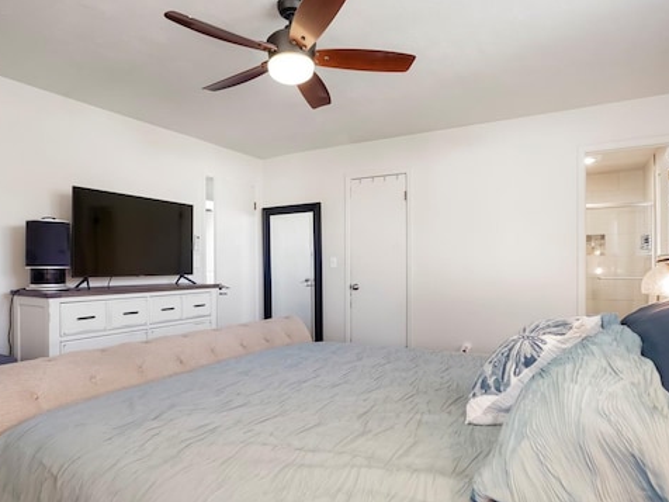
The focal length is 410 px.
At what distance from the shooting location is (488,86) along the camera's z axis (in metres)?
3.26

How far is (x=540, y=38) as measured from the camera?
2591 millimetres

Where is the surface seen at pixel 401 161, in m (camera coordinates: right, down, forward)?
(0.70, -0.96, 4.50)

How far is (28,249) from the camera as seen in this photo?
9.21 ft

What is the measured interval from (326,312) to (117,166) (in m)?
2.66

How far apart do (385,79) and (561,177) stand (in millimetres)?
1887

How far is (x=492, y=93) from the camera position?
11.1 feet

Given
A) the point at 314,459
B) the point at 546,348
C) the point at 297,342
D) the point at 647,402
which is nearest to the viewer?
the point at 647,402

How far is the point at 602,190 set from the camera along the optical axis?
582 centimetres

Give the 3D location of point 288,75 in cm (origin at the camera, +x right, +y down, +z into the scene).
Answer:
(-23, -87, 208)

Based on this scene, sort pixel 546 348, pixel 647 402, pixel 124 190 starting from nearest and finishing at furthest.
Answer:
pixel 647 402 < pixel 546 348 < pixel 124 190

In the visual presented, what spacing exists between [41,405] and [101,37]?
213 cm

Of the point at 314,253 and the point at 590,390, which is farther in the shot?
the point at 314,253

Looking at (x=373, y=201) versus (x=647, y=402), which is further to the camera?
(x=373, y=201)

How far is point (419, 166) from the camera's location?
14.5 ft

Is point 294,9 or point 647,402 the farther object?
point 294,9

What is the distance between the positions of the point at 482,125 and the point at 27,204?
13.1 feet

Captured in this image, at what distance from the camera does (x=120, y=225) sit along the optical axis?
3.39m

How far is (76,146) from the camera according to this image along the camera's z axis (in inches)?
132

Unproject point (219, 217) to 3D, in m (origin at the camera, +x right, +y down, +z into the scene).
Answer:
(-1.33, -0.38, 4.73)

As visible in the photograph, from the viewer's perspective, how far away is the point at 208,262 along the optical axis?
15.0ft

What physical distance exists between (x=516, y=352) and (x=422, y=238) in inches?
122

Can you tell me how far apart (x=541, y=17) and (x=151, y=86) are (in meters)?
2.63
